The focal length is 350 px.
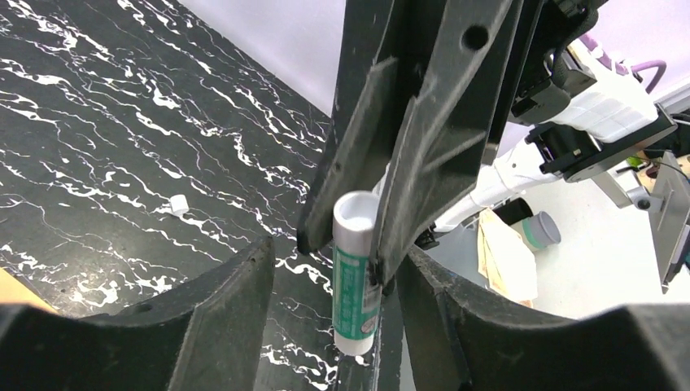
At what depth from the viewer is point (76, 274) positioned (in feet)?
1.23

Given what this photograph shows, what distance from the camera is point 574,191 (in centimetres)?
263.6

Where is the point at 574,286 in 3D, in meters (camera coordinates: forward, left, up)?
(2.281, -1.544, -0.572)

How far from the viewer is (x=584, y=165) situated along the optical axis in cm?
42.6

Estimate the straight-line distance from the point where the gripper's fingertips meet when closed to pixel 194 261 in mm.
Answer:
368

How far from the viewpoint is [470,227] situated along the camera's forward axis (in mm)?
973

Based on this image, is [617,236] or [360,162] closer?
[360,162]

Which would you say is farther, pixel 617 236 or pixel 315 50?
pixel 617 236

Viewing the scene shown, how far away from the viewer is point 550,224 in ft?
8.21

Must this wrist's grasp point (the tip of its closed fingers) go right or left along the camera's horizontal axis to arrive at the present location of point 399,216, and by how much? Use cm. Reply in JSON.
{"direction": "right", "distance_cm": 2.1}

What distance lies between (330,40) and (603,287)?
7.750 feet

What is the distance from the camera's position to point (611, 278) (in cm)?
214.4

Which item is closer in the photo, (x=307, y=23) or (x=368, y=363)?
(x=368, y=363)

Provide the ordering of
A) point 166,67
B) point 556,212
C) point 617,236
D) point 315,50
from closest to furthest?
1. point 166,67
2. point 315,50
3. point 617,236
4. point 556,212

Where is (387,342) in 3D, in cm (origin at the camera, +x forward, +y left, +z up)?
(59.6, -8.3, -24.4)

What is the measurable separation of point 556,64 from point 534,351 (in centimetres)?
23.8

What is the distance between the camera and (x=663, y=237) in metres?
0.72

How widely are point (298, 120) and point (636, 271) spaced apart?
2360 millimetres

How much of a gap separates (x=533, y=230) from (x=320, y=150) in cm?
226.7

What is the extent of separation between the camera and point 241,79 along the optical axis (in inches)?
26.67

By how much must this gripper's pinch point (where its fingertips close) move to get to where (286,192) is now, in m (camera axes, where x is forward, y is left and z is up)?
(0.465, 0.088, 0.029)

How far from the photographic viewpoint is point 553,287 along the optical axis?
237.1 cm

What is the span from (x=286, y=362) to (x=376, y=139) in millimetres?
428

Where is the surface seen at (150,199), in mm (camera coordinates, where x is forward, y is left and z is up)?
(461, 249, 0)

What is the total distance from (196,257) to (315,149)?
33.8cm

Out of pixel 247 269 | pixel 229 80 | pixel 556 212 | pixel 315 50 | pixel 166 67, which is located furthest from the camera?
pixel 556 212

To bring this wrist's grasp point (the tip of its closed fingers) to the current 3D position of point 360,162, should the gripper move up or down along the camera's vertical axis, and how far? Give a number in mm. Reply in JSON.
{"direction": "up", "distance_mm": 30}
